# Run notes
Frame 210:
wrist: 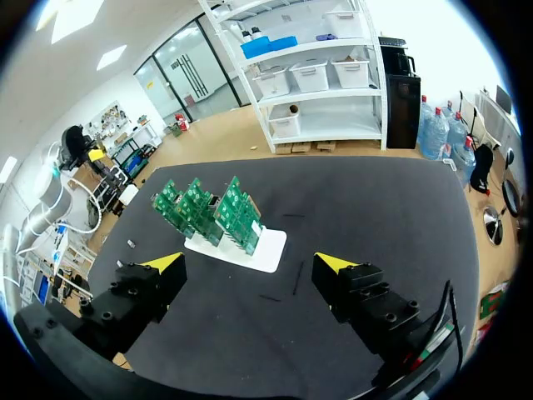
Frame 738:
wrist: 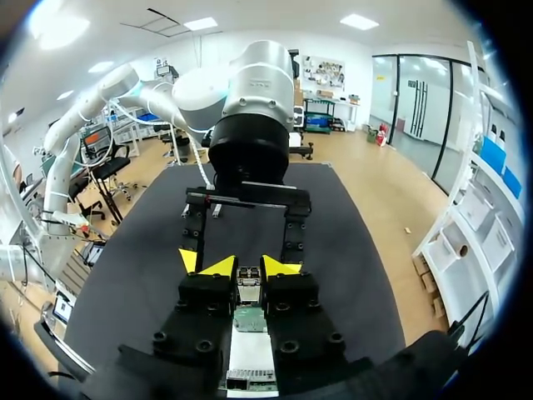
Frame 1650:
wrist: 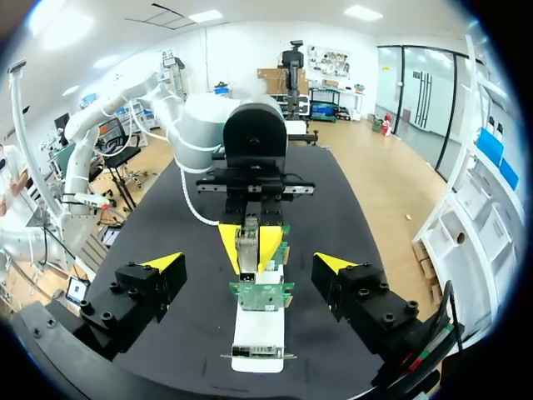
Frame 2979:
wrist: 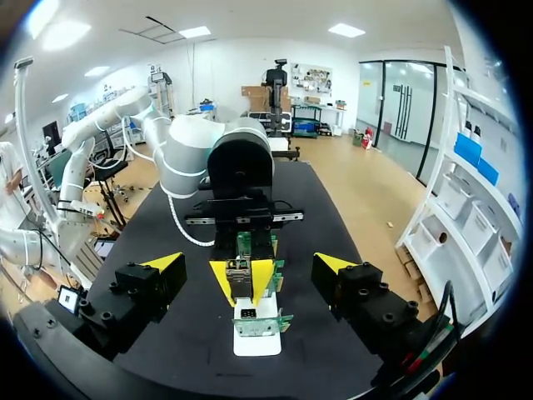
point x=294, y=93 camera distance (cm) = 340
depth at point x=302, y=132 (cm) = 352
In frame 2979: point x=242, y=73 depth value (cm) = 306
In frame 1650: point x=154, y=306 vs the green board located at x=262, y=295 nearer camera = point x=154, y=306
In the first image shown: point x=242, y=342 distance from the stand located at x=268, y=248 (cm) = 17
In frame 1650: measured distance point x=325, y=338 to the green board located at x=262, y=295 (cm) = 16
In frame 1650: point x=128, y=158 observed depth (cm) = 158
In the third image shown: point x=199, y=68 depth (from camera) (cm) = 289
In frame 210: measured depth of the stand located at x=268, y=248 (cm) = 30
